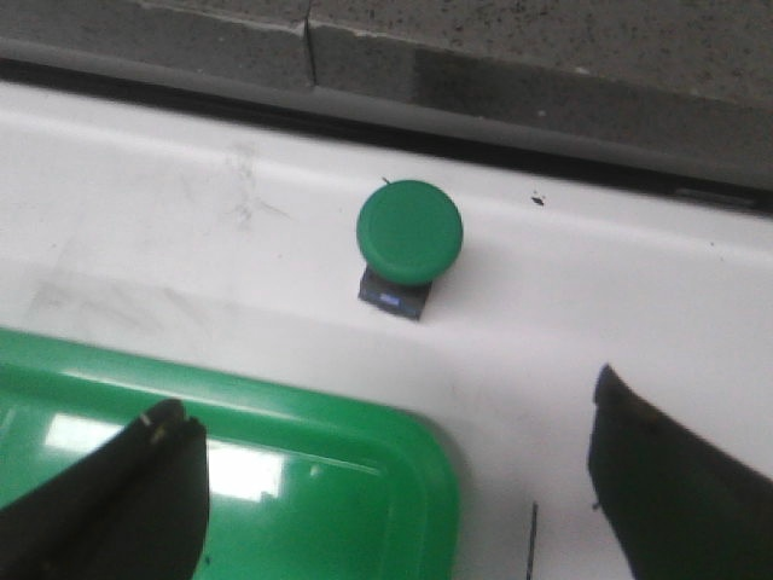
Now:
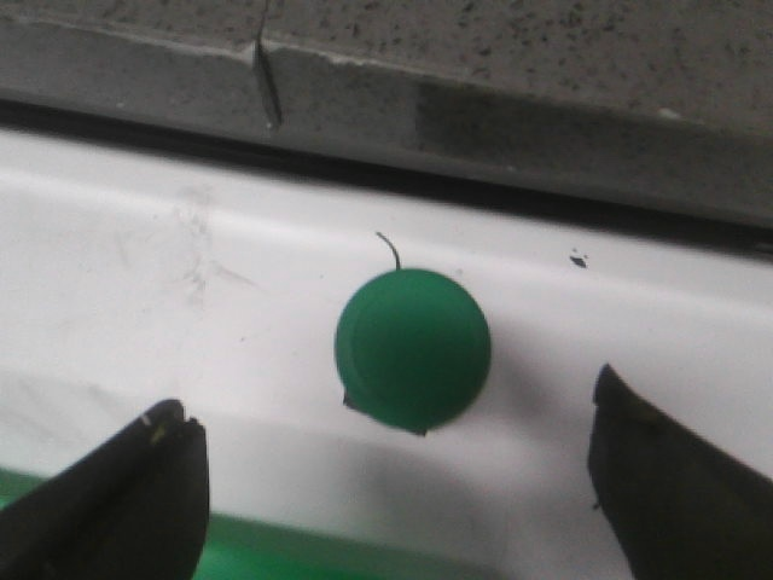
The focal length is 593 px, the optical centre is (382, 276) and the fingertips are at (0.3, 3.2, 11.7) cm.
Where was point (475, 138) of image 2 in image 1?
[454, 92]
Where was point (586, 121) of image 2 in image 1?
[528, 77]
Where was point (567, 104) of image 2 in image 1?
[514, 64]
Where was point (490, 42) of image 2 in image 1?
[463, 22]
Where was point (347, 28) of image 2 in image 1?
[366, 12]
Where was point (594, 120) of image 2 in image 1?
[534, 76]
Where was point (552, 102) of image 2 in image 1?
[504, 63]
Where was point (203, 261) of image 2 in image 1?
[249, 198]
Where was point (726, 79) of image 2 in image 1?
[621, 47]
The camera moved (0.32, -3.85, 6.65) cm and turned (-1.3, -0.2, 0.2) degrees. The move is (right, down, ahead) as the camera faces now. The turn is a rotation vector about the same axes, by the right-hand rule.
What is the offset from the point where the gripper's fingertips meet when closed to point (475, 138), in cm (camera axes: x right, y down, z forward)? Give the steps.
In image 1: (454, 92)
Lens distortion: small
Corrected for the turn = (454, 92) rotated by (1.3, 0.2, -0.2) degrees = (456, 77)
Parallax in y = 77 − 138 = -61 px
Pixels from centre = 77 − 276 = -199 px
Depth = (focal length × move down − pixels from centre × move ahead) / parallax = (593 × (-3.85) − (-199) × 6.65) / (-61) = (-2283.05 − (-1323.35)) / (-61) = -959.7 / (-61) = 15.7 cm
Right of the camera = (x − centre x) × depth / focal length = (475 − 382) × 15.7 / 593 = 2.5 cm
Down from the camera = (y − centre y) × depth / focal length = (138 − 276) × 15.7 / 593 = -3.7 cm
From the fingertips = (right, down, depth) − fingertips = (2.5, -3.7, 15.7) − (0.3, 3.2, 11.7) = (2.2, -6.9, 4.0) cm
Between the fingers? no
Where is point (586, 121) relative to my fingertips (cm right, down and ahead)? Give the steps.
In image 1: (528, 77)
Lens distortion: small
Corrected for the turn = (528, 77) rotated by (1.3, 0.2, -0.2) degrees = (531, 61)
Parallax in y = 61 − 121 = -60 px
Pixels from centre = 61 − 276 = -215 px
Depth = (focal length × move down − pixels from centre × move ahead) / parallax = (593 × (-3.85) − (-215) × 6.65) / (-60) = (-2283.05 − (-1429.75)) / (-60) = -853.3 / (-60) = 14.2 cm
Right of the camera = (x − centre x) × depth / focal length = (586 − 382) × 14.2 / 593 = 4.9 cm
Down from the camera = (y − centre y) × depth / focal length = (121 − 276) × 14.2 / 593 = -3.7 cm
From the fingertips = (right, down, depth) − fingertips = (4.9, -3.7, 14.2) − (0.3, 3.2, 11.7) = (4.6, -6.9, 2.5) cm
Between the fingers? no
